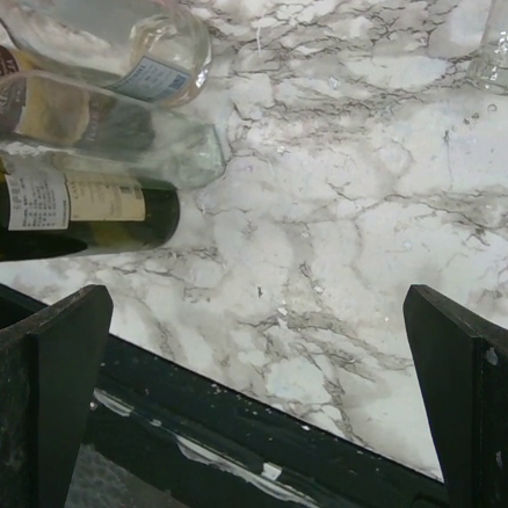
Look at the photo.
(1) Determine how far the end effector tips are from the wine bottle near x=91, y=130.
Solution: ~24.0 cm
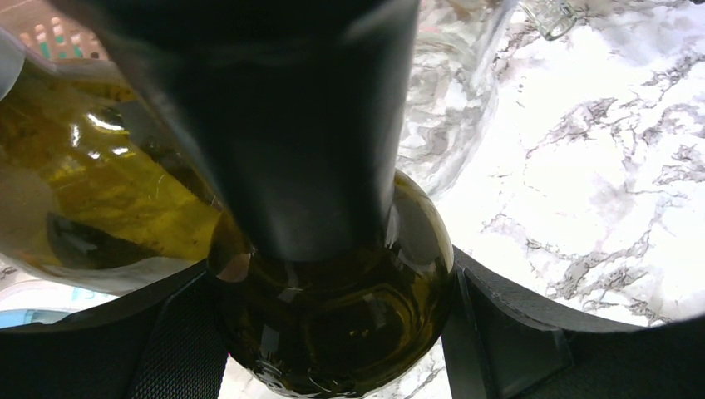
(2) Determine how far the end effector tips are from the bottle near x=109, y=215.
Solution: ~8.2 cm
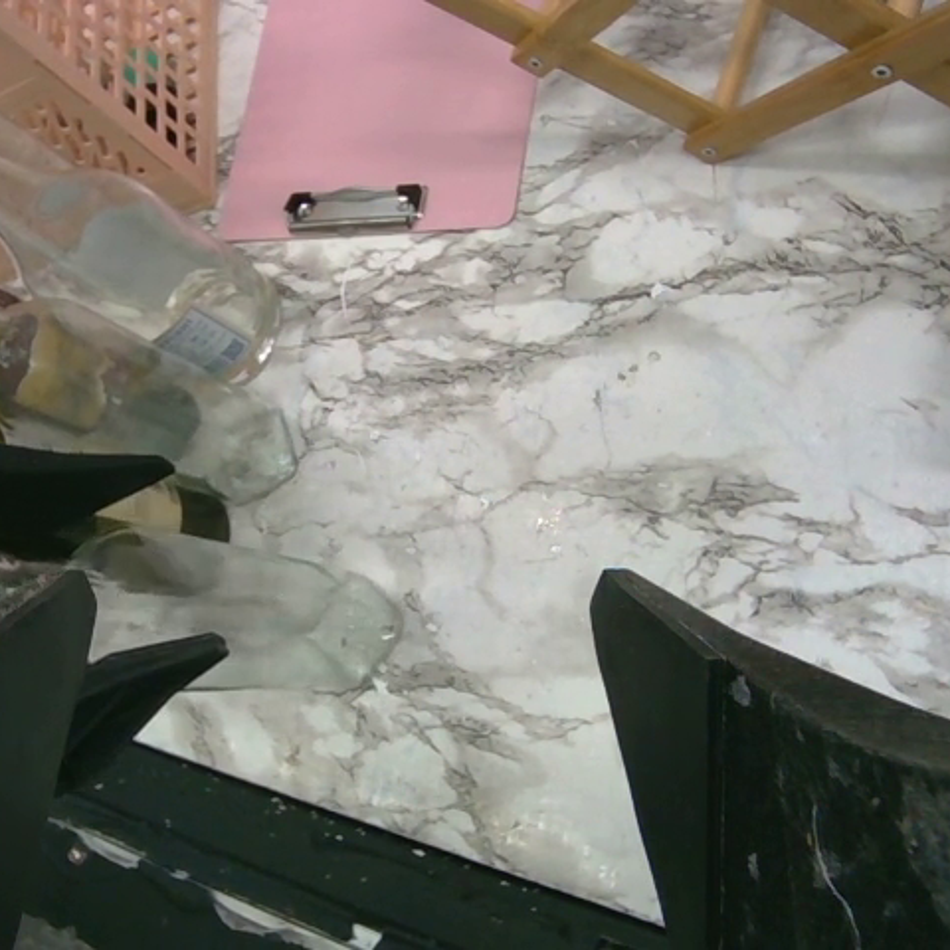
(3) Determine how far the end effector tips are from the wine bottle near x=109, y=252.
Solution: ~36.2 cm
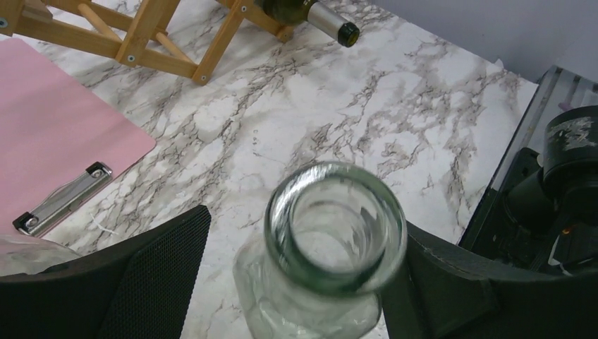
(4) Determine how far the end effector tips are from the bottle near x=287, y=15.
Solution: ~35.6 cm
